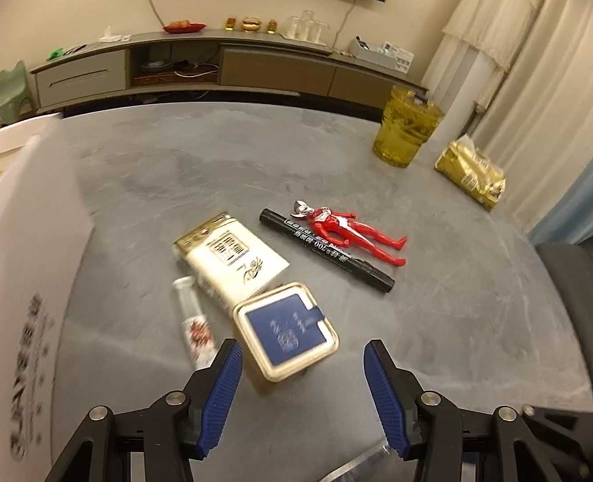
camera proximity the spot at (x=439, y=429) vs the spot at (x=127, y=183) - the spot at (x=439, y=429)
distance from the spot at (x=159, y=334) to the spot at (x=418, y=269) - 248 millimetres
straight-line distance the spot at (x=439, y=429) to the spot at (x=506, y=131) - 1931 millimetres
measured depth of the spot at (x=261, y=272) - 192 millimetres
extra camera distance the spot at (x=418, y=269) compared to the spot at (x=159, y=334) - 97 millimetres
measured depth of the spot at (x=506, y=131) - 1271 millimetres
